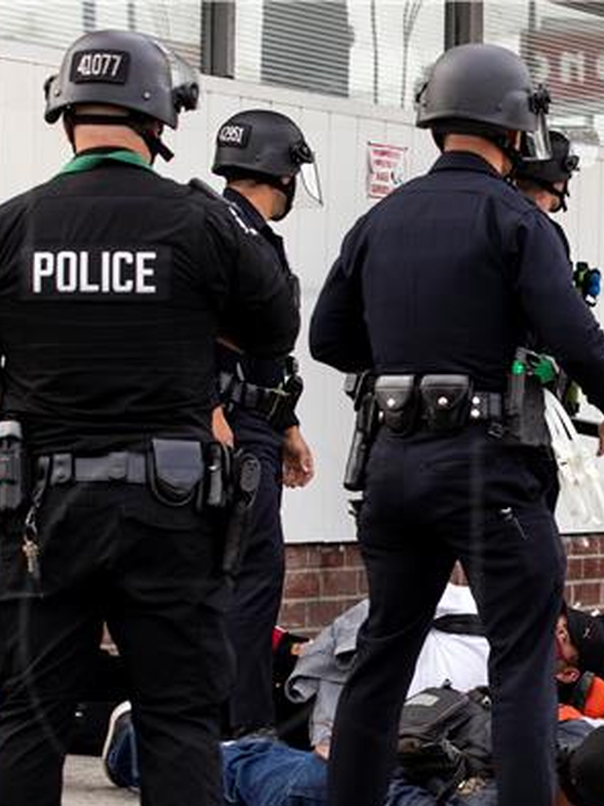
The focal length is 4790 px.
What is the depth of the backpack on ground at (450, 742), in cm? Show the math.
Opposite edges: (444, 686), (444, 799)
Real span: about 31.4 cm
Apparent span = 799 - 686 = 113 px
Depth = focal length * real span / apparent span = 4790 * 31.4 / 113 = 1331.0 cm
